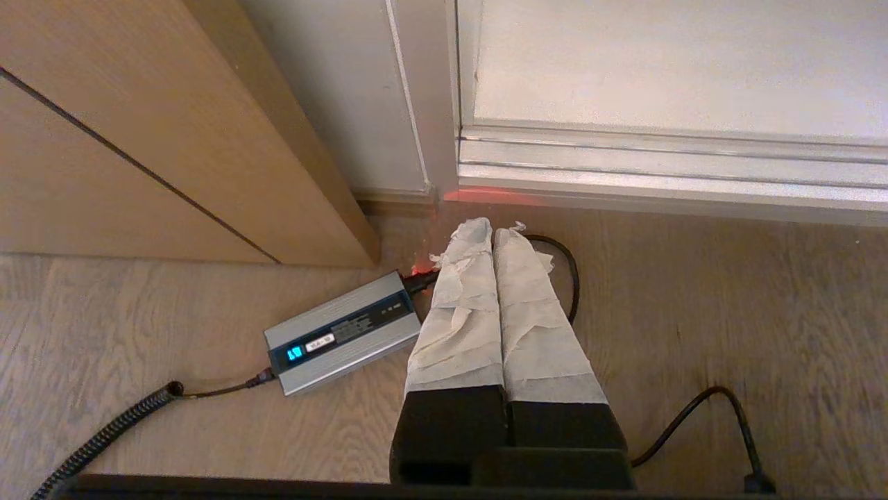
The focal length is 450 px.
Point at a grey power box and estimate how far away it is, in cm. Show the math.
Pixel: (359, 327)
Edges: (272, 367), (411, 303)
Span in the image = sqrt((411 - 272)**2 + (367 - 303)**2) = 153 px
True span ~ 22.2 cm
Depth = focal length * true span / span in the image = 450 * 22.2 / 153 = 65.3 cm
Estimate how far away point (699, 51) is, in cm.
74.6
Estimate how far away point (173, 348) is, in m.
0.728
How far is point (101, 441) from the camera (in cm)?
67.0
